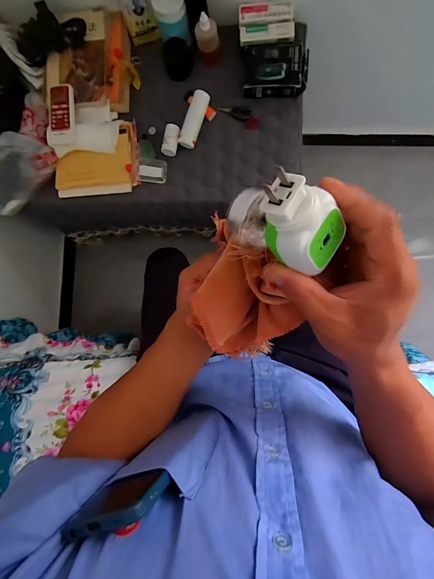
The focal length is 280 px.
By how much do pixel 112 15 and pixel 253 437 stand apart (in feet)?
2.853

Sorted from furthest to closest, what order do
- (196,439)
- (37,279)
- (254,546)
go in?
(37,279), (196,439), (254,546)

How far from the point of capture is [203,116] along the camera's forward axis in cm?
63.5

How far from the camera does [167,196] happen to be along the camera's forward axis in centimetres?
65.0

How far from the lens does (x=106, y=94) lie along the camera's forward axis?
640 millimetres

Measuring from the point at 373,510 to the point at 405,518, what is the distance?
0.077ft

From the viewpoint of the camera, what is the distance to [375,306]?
0.646ft

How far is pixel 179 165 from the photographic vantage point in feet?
2.167

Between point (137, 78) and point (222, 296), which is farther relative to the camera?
point (137, 78)

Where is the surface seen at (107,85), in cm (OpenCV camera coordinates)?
(-24.8, -46.0, 64.1)

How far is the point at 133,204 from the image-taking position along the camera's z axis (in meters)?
0.709

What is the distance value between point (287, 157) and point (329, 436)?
1.848ft

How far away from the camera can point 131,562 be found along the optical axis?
7.28 inches

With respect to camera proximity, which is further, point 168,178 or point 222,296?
point 168,178

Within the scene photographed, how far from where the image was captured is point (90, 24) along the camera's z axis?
2.076ft

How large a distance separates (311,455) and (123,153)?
68.6cm

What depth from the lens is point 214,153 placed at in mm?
647

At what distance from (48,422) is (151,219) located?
21.46 inches

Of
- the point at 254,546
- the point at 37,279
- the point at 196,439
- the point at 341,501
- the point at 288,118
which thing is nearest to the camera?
the point at 254,546

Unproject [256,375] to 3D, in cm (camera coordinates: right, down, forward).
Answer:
(5.9, 12.6, 41.7)

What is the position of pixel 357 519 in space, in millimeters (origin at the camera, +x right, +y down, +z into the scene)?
(104, 170, 210)

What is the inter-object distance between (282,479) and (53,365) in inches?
23.25

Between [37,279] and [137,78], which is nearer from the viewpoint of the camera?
[137,78]
